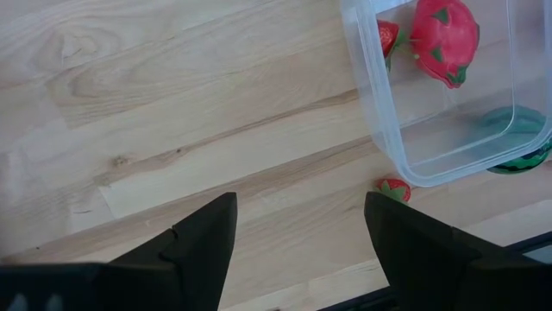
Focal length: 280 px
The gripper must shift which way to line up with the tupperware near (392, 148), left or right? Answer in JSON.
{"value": "right"}
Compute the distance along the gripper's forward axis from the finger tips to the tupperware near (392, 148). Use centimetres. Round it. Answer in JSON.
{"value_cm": 17}
